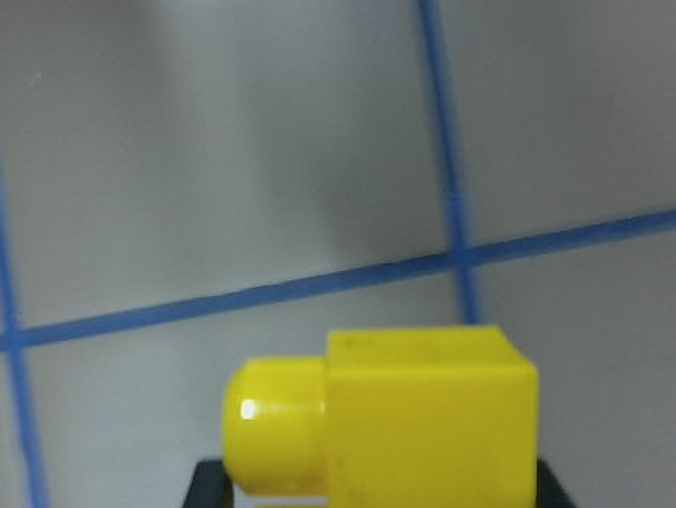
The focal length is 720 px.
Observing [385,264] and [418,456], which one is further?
[385,264]

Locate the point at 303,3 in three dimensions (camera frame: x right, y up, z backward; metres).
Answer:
(-0.018, 0.130, -0.368)

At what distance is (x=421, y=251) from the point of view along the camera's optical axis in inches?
14.66

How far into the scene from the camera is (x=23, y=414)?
1.233 feet

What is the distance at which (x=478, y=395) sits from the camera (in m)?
0.13

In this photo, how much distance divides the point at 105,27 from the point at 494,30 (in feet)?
0.66

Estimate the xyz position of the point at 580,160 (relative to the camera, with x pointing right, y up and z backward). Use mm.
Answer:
(125, 48, -370)

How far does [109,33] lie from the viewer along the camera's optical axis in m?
0.37

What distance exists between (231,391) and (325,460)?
0.075 ft

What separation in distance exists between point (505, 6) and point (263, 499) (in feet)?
0.87

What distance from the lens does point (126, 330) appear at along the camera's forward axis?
374 millimetres

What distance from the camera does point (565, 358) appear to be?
37.5 centimetres

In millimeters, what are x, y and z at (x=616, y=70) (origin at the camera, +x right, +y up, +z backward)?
(143, 94, -368)

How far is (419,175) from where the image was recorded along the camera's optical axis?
0.37 m

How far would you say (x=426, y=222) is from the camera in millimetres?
372

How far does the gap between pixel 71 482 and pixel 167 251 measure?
0.13 m

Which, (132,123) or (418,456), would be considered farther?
(132,123)

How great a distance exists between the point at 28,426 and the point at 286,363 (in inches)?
11.29

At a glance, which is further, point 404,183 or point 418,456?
point 404,183

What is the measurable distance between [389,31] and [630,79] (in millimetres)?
126

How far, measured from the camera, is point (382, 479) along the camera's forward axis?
0.13 meters
